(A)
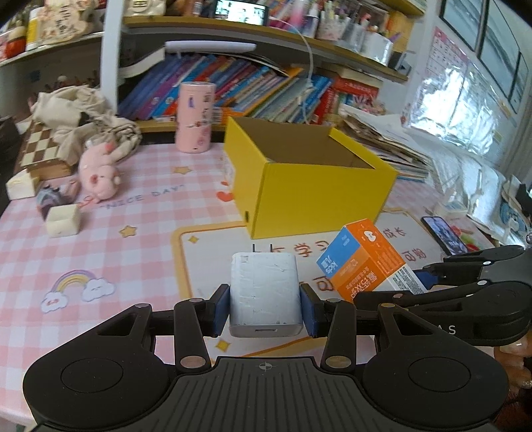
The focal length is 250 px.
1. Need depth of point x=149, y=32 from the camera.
0.450 metres.
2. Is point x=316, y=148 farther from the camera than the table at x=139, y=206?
Yes.
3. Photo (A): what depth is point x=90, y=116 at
0.389 metres.
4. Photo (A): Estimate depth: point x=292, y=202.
0.329 metres.
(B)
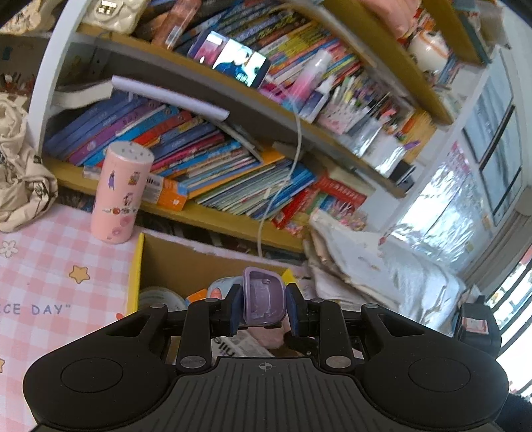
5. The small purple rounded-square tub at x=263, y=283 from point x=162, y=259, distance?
0.218 metres.
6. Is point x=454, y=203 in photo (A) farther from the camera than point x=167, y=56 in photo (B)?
Yes.
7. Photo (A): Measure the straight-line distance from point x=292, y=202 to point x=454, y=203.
0.571 metres.
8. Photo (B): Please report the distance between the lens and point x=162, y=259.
0.311 metres.
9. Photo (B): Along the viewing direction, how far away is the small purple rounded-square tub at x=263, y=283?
0.141 metres.
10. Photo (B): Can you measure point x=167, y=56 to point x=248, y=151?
0.284 metres.
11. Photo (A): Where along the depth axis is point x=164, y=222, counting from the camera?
0.343 metres.
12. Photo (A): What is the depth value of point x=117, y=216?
0.331 metres.
